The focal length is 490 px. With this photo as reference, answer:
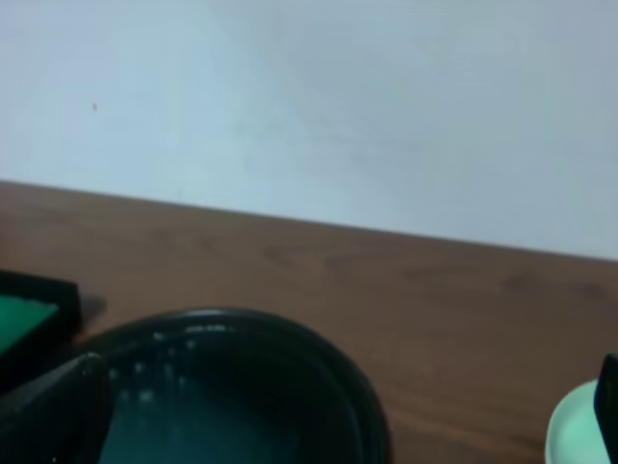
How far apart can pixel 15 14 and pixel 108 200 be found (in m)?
0.333

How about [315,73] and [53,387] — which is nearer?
[53,387]

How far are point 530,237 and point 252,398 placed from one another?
16.78 inches

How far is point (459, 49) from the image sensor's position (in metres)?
0.581

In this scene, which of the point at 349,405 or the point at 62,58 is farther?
the point at 62,58

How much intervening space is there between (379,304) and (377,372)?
111mm

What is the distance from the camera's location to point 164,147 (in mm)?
830

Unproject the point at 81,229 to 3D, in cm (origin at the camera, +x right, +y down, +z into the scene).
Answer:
(-36.5, -0.4, 81.8)

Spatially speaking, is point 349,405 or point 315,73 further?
point 315,73

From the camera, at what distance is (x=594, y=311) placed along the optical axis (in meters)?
0.538

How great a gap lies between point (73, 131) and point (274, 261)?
47.4cm

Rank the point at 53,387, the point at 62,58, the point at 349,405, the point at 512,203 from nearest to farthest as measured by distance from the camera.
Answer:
the point at 53,387
the point at 349,405
the point at 512,203
the point at 62,58

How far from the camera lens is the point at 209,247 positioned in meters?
0.736

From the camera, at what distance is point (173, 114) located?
792 millimetres

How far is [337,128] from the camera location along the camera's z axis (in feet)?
2.271

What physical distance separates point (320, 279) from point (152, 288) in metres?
0.217

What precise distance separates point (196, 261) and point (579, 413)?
19.82 inches

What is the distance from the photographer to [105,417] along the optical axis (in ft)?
0.328

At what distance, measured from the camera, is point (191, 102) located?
2.519ft

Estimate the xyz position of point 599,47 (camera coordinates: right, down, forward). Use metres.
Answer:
(0.328, -0.208, 0.523)

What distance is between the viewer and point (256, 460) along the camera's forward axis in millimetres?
414

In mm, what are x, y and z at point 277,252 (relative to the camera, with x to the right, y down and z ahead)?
(-42, 29, 709)

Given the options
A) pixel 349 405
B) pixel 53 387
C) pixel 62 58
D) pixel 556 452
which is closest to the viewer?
pixel 53 387
